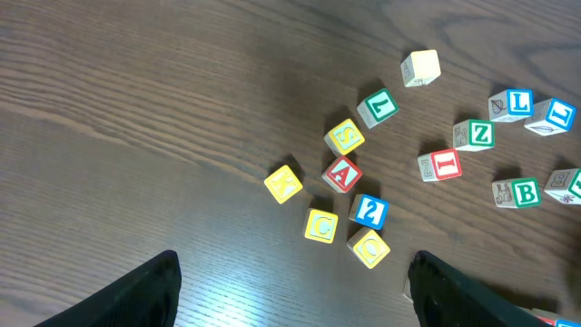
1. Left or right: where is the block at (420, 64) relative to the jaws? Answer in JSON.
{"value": "right"}
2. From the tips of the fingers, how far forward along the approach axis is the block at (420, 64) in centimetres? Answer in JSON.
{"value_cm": 27.1}
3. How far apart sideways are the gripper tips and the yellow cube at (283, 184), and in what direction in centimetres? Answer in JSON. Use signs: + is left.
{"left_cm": 0.9}
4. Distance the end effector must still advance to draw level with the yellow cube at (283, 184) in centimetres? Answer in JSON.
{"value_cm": 19.4}
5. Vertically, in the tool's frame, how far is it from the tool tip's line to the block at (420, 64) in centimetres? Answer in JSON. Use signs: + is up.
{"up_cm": 2.7}
